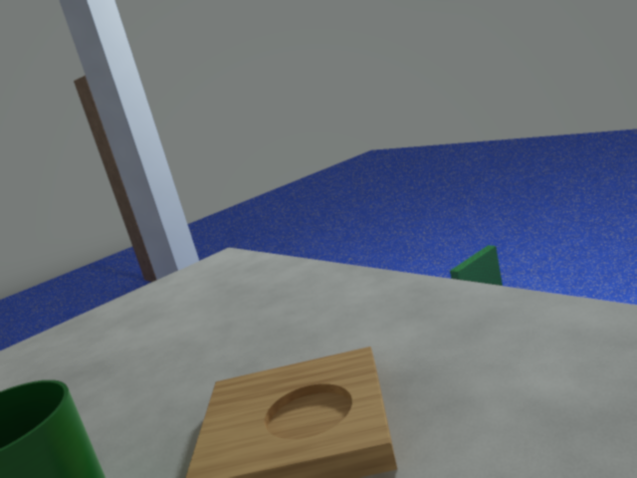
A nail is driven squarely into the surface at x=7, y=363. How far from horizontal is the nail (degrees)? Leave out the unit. 90
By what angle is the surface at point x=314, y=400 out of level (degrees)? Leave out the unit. 0
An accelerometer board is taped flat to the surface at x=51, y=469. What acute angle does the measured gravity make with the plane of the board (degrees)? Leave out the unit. 0
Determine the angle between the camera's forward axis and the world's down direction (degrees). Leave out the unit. 74
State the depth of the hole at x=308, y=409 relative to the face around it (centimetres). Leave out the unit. 0.5
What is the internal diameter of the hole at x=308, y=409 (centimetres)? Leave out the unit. 3.8
